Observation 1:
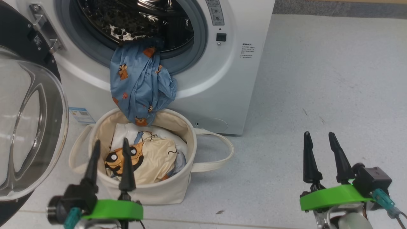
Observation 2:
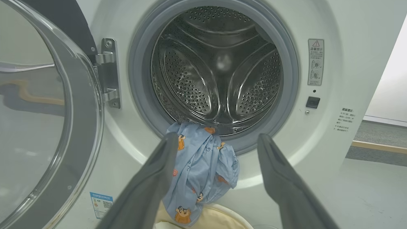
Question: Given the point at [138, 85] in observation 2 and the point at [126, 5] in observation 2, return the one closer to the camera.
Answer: The point at [126, 5] in observation 2.

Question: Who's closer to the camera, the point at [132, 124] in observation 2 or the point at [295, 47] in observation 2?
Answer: The point at [295, 47] in observation 2.

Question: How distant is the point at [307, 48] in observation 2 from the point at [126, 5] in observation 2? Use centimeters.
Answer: ~32.4 cm.

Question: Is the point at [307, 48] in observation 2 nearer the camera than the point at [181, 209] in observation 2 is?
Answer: Yes.

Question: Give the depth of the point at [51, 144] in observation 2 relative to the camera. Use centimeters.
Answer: ~30.0 cm.

